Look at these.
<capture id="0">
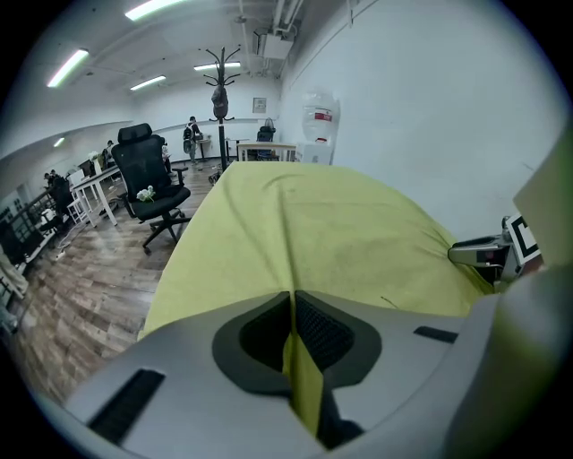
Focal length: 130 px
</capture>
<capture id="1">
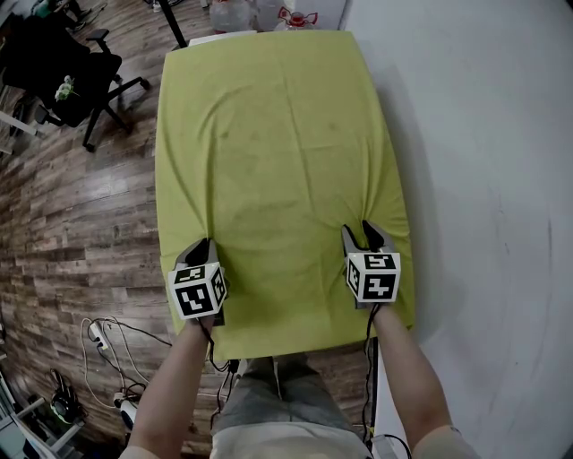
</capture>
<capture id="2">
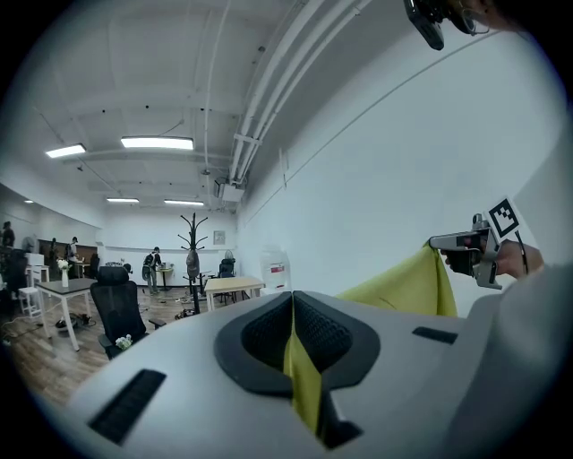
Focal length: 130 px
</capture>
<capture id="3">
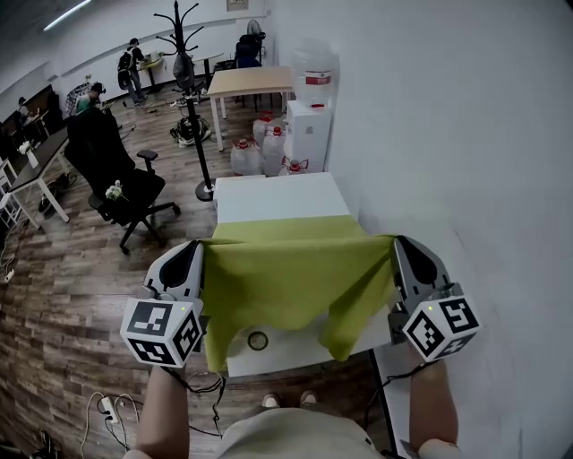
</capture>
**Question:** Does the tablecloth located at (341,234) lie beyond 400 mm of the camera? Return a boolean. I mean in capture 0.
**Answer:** false

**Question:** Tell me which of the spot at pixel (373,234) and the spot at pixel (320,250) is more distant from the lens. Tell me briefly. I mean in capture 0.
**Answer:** The spot at pixel (373,234) is deeper.

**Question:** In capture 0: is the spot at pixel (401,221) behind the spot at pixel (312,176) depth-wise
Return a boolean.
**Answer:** false

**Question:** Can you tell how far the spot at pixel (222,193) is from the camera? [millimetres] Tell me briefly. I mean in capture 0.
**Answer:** The depth is 268 mm.

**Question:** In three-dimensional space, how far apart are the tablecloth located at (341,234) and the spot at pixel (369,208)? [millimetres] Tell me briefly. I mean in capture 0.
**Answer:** Looks like 138 mm.

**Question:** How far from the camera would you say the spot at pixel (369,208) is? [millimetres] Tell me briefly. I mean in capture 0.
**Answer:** Approximately 267 mm.

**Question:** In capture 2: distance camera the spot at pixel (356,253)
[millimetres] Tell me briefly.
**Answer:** I'd say 803 mm.

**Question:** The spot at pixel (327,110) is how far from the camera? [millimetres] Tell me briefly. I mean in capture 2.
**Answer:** Estimated at 1014 mm.

